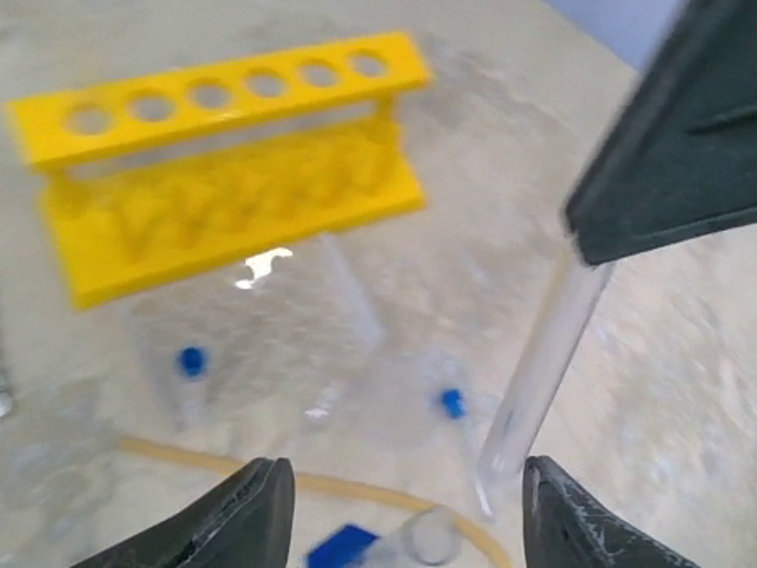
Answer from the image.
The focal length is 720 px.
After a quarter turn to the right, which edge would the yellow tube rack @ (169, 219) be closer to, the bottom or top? top
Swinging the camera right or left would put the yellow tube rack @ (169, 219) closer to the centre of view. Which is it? left
